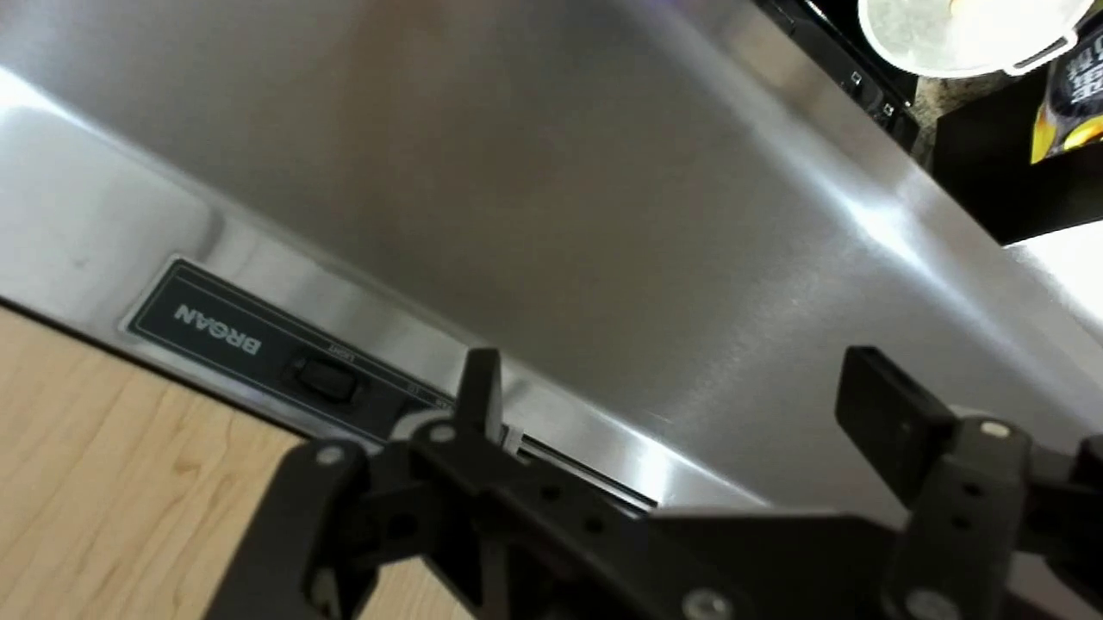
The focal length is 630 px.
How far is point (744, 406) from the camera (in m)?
0.28
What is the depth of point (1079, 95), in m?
0.83
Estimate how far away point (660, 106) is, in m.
0.19
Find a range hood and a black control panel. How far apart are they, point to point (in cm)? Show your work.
Range hood: pixel (561, 215), depth ≈ 22.1 cm
Black control panel: pixel (273, 344), depth ≈ 23.6 cm
Difference across the image ≈ 11.7 cm
Depth difference = 23.6 - 22.1 = 1.5 cm
Distance = sqrt(difference across the image^2 + depth difference^2) = sqrt(11.7^2 + 1.5^2) = 11.8 cm
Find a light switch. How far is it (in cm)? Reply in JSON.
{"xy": [327, 380], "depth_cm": 24.1}
